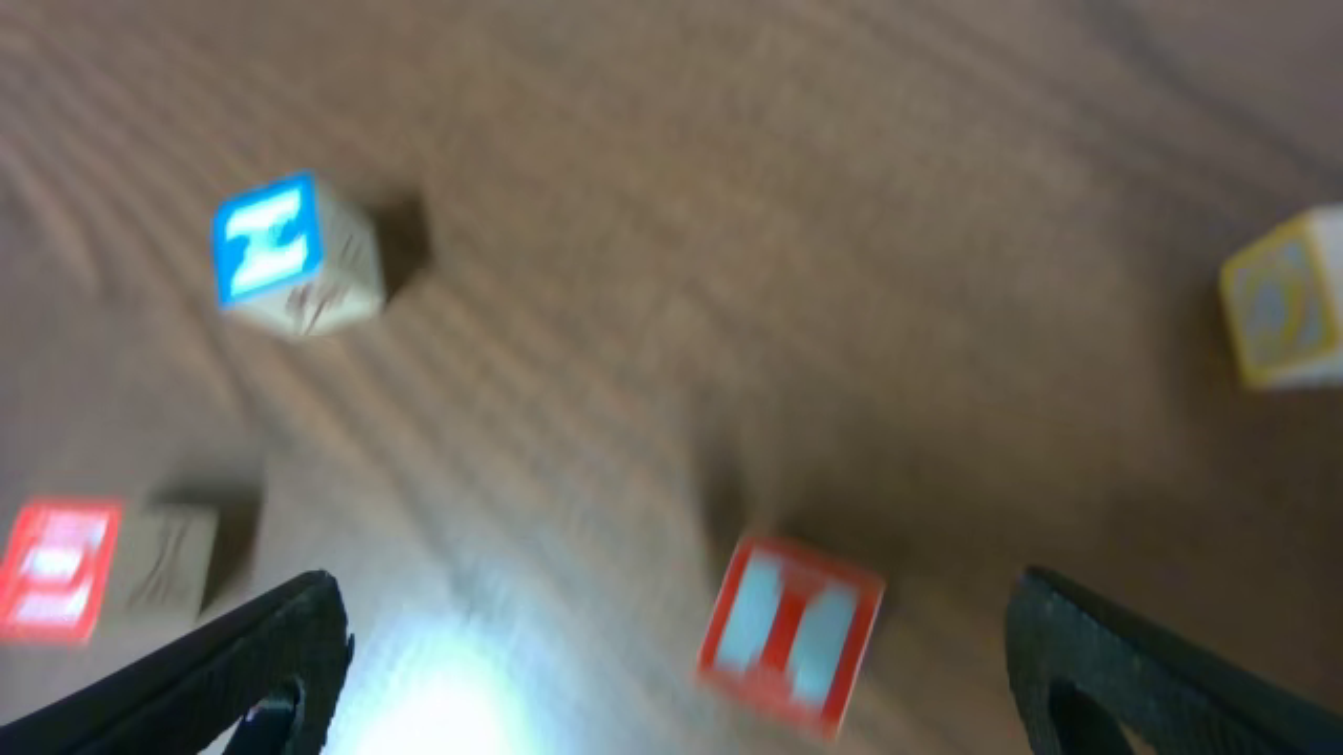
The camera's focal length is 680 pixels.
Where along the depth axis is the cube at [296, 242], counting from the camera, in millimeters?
The depth is 175 mm.
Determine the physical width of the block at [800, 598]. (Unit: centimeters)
Approximately 3 cm.
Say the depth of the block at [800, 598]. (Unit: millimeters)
Depth: 134 mm.
